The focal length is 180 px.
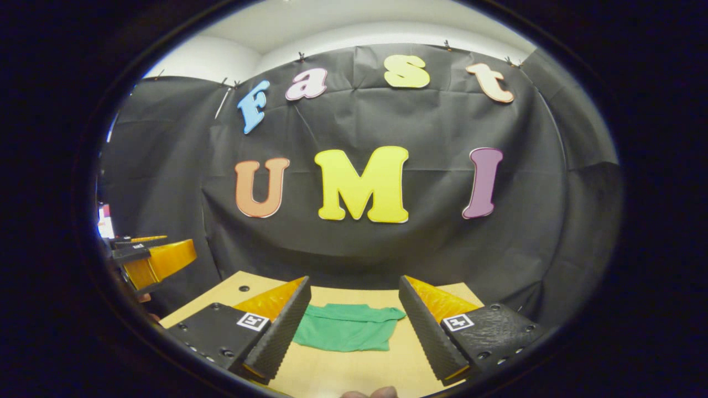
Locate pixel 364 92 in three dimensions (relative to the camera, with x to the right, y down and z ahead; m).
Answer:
(0.039, -0.524, 0.595)

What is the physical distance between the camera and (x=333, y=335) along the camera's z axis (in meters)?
0.385

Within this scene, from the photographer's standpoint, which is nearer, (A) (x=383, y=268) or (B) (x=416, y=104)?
(B) (x=416, y=104)

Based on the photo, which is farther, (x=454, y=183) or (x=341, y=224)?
(x=341, y=224)

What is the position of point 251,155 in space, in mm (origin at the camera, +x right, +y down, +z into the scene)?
(-496, -260, 711)

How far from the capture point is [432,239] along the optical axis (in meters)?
0.627

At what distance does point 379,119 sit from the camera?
23.46 inches

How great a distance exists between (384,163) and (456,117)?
1.233 ft

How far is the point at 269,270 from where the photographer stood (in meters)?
0.765

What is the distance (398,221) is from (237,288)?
2.480 feet

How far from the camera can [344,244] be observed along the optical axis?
681mm

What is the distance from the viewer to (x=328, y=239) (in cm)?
68.8

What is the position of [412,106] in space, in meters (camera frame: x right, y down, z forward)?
(0.225, -0.428, 0.569)

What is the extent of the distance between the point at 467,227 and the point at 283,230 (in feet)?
2.480

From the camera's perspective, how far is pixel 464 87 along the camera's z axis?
49.6cm

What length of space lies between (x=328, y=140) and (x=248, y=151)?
1.382 feet

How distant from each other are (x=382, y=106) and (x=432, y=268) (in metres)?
0.778

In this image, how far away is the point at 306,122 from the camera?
0.654 meters

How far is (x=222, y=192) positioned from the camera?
2.340 feet

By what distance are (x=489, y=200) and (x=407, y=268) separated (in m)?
0.453
